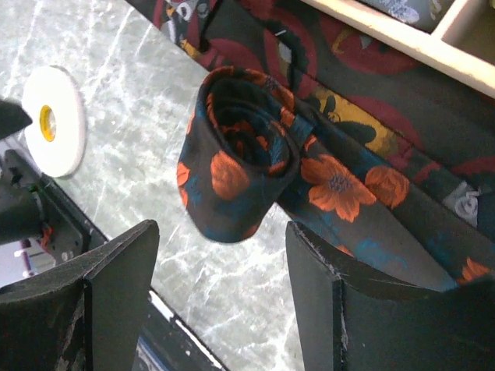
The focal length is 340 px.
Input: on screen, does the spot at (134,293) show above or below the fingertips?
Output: below
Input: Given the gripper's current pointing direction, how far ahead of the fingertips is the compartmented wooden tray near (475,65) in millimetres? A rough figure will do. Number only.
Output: 25
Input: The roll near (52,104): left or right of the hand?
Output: left
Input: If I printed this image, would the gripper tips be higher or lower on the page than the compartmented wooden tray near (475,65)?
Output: lower
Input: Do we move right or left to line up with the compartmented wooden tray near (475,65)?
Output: right
